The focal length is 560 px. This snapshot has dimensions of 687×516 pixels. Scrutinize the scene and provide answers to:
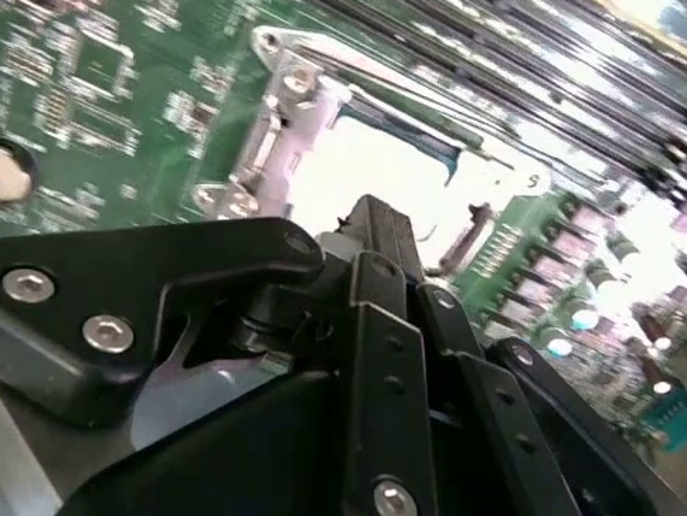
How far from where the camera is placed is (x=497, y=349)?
12.3 cm

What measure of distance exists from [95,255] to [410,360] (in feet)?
0.17

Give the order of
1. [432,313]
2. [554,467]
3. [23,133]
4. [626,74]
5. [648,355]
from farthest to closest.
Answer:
[648,355] → [23,133] → [626,74] → [432,313] → [554,467]

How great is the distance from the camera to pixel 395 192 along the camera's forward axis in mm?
183

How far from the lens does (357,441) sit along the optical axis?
0.07m

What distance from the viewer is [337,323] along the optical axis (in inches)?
4.18

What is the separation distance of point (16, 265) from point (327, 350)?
0.172ft

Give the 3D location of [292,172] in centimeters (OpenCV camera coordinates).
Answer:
(-1.7, -2.8, 18.2)

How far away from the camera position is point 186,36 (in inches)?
6.66

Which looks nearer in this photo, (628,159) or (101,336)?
(101,336)

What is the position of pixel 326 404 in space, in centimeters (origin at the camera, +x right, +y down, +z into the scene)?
(-0.3, 2.2, 8.5)

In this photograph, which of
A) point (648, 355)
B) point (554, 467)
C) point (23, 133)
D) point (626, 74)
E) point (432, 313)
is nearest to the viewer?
point (554, 467)

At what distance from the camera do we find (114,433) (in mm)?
74

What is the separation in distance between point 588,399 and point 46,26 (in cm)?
24.1

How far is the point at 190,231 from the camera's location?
0.10m

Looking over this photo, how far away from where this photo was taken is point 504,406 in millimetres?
92

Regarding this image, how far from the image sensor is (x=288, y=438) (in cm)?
7.6

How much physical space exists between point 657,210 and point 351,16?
120 mm

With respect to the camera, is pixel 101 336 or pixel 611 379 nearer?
pixel 101 336

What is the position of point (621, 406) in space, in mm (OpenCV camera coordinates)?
(116, 62, 235)

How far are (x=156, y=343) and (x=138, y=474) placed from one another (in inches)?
0.78

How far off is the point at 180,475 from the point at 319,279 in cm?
6.0

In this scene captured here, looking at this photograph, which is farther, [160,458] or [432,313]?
[432,313]
